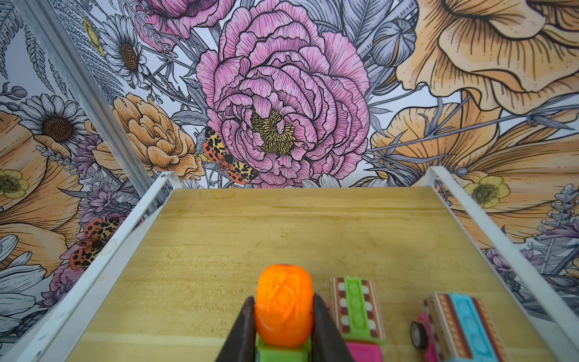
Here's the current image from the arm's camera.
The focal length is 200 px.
depth order point (284,331) vs the green-topped truck near (356,307) - farther ... The green-topped truck near (356,307)
the held truck near (283,310) z-depth ... 7.8 cm
point (284,331) to the blue-topped truck near (463,323) dist ... 9.3 cm
camera distance point (418,258) minus the blue-topped truck near (463,323) ... 6.2 cm
point (228,154) range from camera ... 49.3 cm
